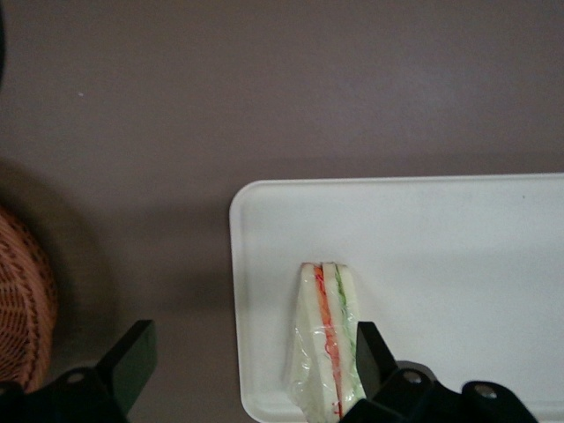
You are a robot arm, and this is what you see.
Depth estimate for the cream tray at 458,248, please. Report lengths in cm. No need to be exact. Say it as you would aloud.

Thirty-four centimetres.

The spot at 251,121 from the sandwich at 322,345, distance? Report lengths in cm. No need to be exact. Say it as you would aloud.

Twenty-one centimetres.

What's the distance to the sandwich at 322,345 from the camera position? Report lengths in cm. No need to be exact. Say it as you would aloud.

Thirty centimetres.

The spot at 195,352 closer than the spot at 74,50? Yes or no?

No.

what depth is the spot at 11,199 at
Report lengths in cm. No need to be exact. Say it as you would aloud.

Thirty-four centimetres.

